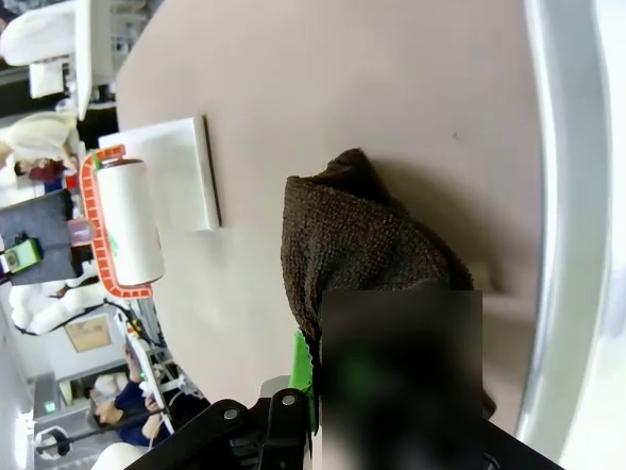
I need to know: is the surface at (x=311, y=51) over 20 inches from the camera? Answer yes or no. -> No
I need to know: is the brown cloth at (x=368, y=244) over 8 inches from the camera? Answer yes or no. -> No
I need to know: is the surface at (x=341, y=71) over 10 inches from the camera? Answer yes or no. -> No
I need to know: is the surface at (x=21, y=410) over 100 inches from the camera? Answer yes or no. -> Yes
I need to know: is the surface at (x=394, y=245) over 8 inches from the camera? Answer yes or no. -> No
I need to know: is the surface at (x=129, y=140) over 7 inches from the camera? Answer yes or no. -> Yes
